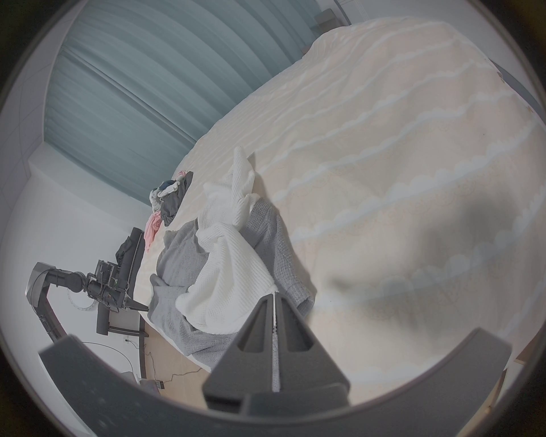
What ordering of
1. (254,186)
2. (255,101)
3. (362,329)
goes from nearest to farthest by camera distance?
(362,329) → (254,186) → (255,101)

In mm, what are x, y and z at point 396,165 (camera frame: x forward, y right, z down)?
(121, 131, -56)

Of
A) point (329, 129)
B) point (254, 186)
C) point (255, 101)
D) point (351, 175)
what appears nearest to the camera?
point (351, 175)

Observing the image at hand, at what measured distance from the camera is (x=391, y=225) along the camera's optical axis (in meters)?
0.11

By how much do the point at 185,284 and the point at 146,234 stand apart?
747 millimetres

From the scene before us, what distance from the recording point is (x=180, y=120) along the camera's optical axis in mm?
1173

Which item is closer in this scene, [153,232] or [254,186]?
[254,186]

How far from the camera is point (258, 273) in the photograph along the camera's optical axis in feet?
0.48

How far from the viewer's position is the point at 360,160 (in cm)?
15.5

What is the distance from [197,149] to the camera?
3.336ft

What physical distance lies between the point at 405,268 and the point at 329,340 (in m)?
0.09

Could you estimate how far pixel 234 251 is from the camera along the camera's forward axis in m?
0.16

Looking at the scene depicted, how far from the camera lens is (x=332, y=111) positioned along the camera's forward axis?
220 millimetres

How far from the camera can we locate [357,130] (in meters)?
0.17

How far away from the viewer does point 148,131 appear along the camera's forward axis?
113.3 centimetres

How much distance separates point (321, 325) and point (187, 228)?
38.6cm

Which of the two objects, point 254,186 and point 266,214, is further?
point 254,186

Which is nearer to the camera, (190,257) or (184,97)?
(190,257)

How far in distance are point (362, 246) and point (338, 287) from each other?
44 millimetres

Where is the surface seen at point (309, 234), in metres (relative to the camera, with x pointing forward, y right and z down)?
(0.167, 0.042, 0.019)

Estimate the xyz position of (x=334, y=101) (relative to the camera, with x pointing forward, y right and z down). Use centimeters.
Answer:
(22.5, 12.0, -22.8)

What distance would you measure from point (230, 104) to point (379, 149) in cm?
151.9

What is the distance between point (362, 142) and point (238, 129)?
0.54 meters
